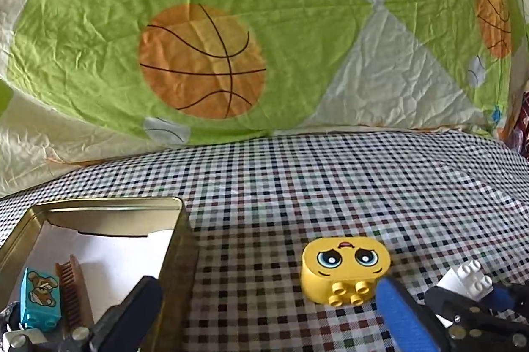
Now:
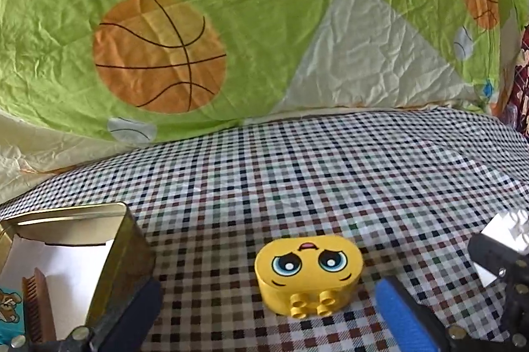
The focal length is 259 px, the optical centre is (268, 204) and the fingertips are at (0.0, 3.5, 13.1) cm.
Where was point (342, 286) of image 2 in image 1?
[375, 278]
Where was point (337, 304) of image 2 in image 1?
[368, 294]
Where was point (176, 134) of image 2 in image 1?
[210, 138]
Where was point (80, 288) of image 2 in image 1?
[122, 277]
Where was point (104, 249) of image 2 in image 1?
[148, 240]
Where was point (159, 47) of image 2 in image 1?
[204, 55]
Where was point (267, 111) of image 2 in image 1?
[296, 125]
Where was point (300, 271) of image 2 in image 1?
[341, 264]
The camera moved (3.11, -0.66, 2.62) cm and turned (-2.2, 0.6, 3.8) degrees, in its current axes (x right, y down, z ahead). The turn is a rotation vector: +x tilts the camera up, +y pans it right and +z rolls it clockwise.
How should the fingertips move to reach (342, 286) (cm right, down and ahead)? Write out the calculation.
In image 1: (375, 278)
Lens distortion: too large to triangulate
Depth by eye ≈ 13.0 cm
Right of the camera ≈ 4.0 cm
Down from the camera ≈ 4.4 cm
From the fingertips = (right, down, depth) − fingertips = (4.0, 4.4, 13.0) − (0.0, 3.5, 13.1) = (4.0, 0.9, -0.1) cm
Between the fingers? maybe
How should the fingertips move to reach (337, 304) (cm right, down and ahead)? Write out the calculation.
In image 1: (368, 294)
Lens distortion: too large to triangulate
Depth by eye ≈ 14.2 cm
Right of the camera ≈ 4.1 cm
Down from the camera ≈ 6.0 cm
From the fingertips = (right, down, depth) − fingertips = (4.1, 6.0, 14.2) − (0.0, 3.5, 13.1) = (4.1, 2.5, 1.1) cm
Between the fingers? no
